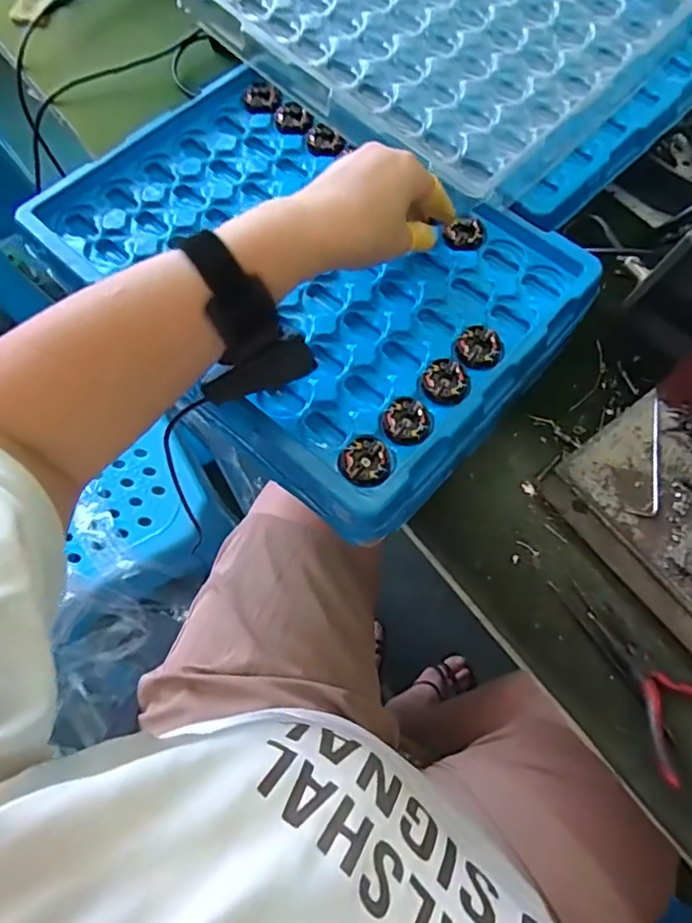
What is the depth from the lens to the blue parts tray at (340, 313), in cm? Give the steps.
Opposite edges: (129, 139), (492, 428)
True size parallel to the image plane ≈ 37.2 cm
Size in pixels = √((492 − 129)² + (428 − 139)²) = 464 px
Focal length ≈ 570 px
Distance from the camera = focal length × true size ÷ size in pixels = 570 × 37.2 ÷ 464 = 45.7 cm
